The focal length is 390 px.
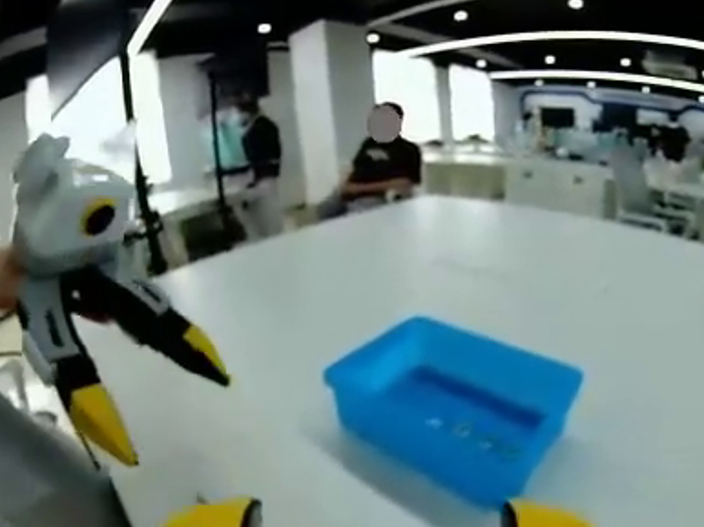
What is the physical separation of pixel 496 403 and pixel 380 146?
2.303 meters

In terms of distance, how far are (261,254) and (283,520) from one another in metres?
0.656

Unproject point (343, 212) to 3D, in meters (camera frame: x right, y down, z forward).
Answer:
(-0.054, -0.326, 2.448)

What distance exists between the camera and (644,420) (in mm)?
242

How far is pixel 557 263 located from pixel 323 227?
58.3 cm

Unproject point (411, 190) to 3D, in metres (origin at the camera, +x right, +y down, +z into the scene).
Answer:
(0.382, -0.484, 2.492)

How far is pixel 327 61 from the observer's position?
144.11 inches

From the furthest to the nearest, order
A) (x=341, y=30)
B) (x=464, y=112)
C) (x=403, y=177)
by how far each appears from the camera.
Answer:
(x=464, y=112) > (x=341, y=30) > (x=403, y=177)

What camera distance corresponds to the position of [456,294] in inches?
20.66

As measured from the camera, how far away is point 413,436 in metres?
0.232

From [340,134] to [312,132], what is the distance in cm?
36.3

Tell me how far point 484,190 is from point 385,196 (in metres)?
1.350

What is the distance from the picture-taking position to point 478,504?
0.205 m

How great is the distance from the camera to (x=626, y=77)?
414.7 centimetres

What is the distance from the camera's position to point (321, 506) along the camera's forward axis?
0.222 metres

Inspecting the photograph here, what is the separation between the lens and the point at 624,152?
1698 millimetres

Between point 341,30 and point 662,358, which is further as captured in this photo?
point 341,30

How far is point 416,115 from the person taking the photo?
5511 mm

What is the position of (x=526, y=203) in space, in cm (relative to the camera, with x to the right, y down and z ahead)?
(127.7, -47.8, 264.6)

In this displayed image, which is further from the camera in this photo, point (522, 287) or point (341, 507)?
point (522, 287)

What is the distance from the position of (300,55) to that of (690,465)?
15.062ft

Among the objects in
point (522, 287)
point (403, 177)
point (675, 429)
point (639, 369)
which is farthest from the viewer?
point (403, 177)
